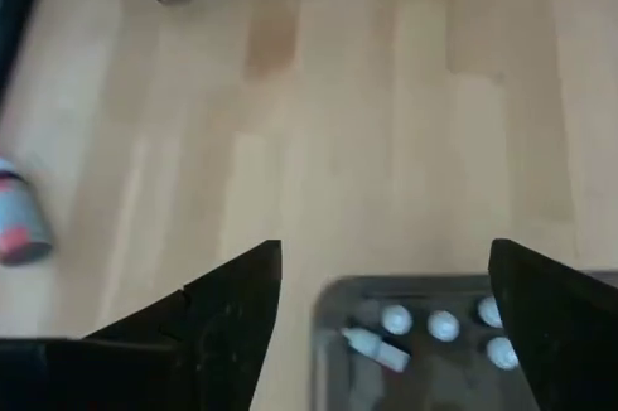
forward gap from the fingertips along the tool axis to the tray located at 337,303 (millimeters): 169
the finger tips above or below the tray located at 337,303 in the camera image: above
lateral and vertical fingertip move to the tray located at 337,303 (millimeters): 23 to the left; 135 down
